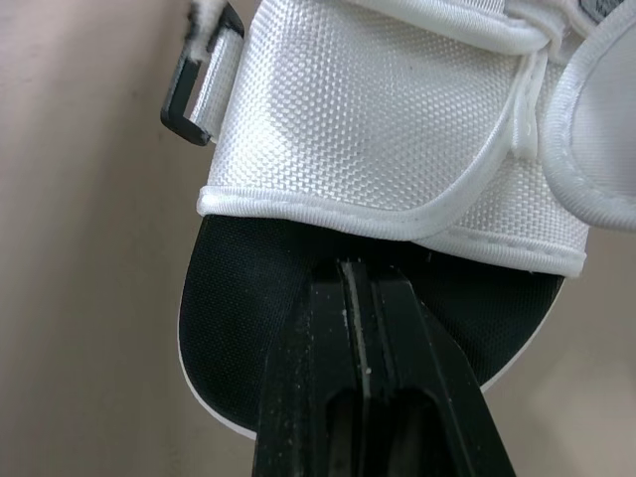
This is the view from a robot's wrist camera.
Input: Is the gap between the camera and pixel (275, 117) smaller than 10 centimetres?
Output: Yes.
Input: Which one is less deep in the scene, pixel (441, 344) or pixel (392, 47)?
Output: Pixel (441, 344) is the nearer one.
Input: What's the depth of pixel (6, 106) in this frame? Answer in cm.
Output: Roughly 14.8 centimetres from the viewpoint.
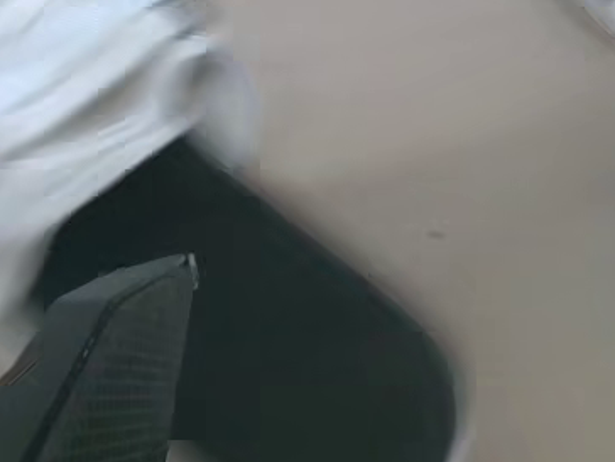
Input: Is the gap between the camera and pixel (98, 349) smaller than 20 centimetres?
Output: Yes.
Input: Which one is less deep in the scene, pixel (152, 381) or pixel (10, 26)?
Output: Pixel (152, 381) is the nearer one.
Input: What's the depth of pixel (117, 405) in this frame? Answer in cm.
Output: Roughly 7.4 centimetres from the viewpoint.
